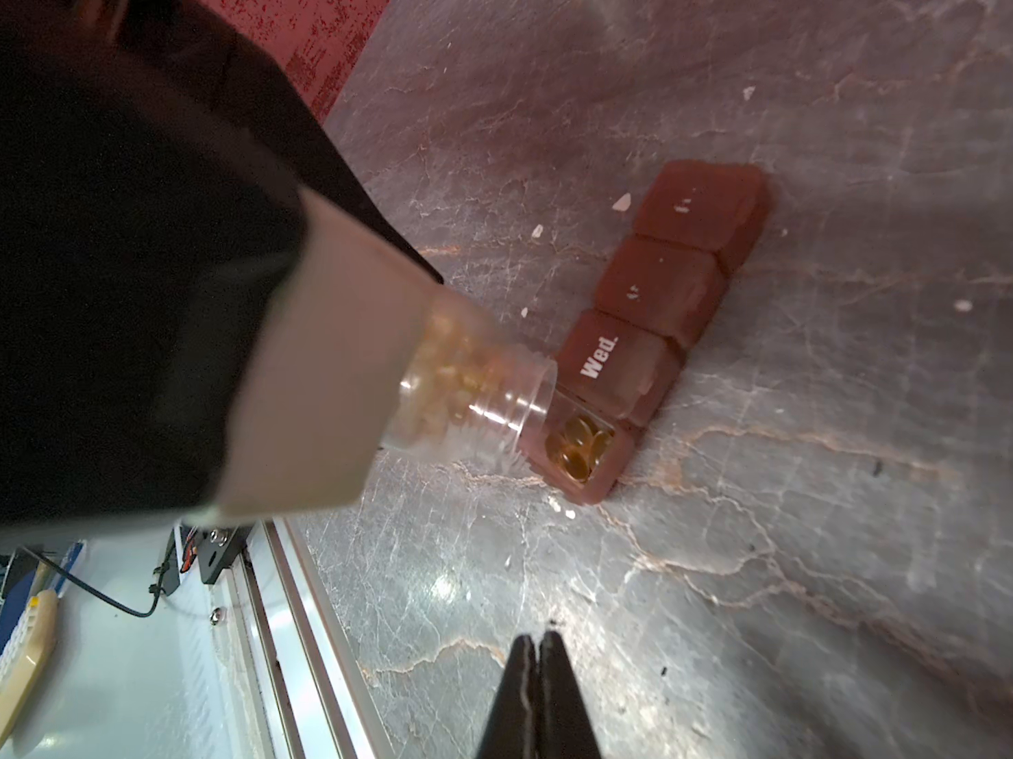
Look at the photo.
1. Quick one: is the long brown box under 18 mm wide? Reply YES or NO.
NO
